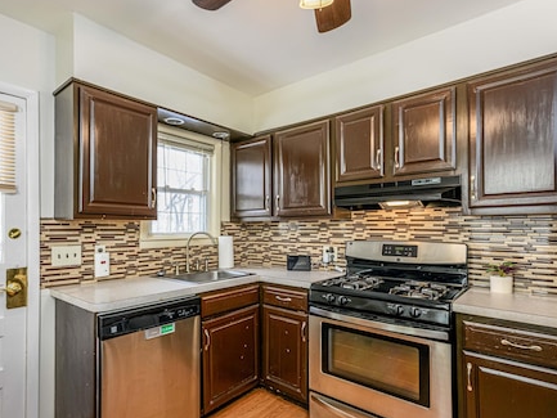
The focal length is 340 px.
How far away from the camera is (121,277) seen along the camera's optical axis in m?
2.35

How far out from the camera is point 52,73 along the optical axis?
207 centimetres

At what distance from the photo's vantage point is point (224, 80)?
2.96m

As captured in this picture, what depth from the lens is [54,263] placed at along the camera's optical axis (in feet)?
6.55

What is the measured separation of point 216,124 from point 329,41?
1.05 m

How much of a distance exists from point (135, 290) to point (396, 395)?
1.61 m

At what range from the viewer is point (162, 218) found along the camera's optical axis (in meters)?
2.78

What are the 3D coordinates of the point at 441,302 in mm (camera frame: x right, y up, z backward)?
(834, -493, -1878)

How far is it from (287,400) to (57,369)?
159 centimetres

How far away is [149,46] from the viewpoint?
2359 mm

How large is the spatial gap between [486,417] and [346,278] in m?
1.05

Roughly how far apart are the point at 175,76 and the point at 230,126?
0.64 meters

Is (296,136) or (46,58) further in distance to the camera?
(296,136)

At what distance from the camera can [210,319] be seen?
2.19 metres

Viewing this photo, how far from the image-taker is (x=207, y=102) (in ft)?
9.21

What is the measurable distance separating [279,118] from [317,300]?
1713 millimetres

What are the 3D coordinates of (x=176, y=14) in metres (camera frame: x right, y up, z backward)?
(-0.62, 1.15, -2.02)

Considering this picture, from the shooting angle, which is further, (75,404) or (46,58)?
(46,58)

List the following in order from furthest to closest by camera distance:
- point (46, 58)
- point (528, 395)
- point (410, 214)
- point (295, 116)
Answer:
point (295, 116), point (410, 214), point (46, 58), point (528, 395)

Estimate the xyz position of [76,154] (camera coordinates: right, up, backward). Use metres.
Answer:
(-1.19, 0.32, -1.89)

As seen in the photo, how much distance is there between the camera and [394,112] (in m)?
2.42

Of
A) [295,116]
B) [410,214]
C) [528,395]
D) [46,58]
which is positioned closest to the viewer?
[528,395]

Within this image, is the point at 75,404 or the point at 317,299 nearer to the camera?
the point at 75,404
